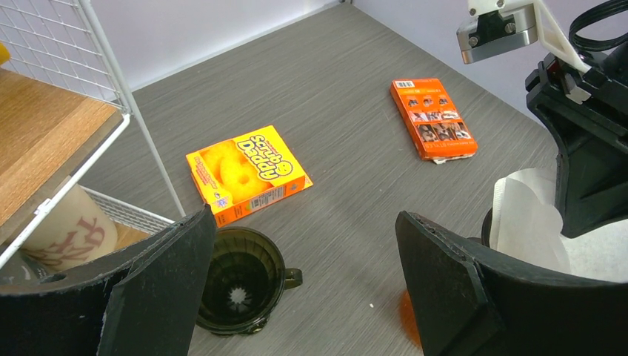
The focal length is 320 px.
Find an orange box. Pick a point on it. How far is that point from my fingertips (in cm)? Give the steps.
Where the fingertips would meet: pixel (307, 218), depth ≈ 14.9 cm
Orange box: pixel (247, 170), depth ≈ 43.9 cm
Ahead = object depth - fingertip depth = 43.9 - 14.9 = 29.0 cm
Right of the fingertips ≈ -8.8 cm
Down from the fingertips ≈ -2.9 cm
Total distance = √(ahead² + right² + down²) = √(29.0² + (-8.8)² + (-2.9)²) = 30.4 cm
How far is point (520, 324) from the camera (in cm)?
6.4
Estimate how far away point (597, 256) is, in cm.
21.3
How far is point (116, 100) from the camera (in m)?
0.208
